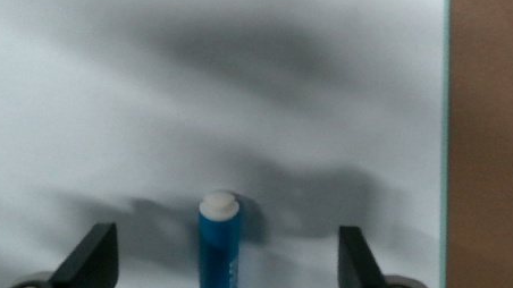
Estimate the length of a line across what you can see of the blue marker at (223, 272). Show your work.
Physical size: about 1.5 cm
Edges: (199, 272), (237, 272)
Size in the image = 237 - 199 = 38 px
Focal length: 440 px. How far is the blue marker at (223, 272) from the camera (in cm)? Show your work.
Depth = focal length * physical size / size in the image = 440 * 1.5 / 38 = 17.4 cm
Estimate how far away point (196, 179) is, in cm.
17.3
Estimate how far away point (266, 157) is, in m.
0.17
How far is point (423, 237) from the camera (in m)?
0.18
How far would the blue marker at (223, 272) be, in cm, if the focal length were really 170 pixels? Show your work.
Depth = focal length * physical size / size in the image = 170 * 1.5 / 38 = 6.7 cm
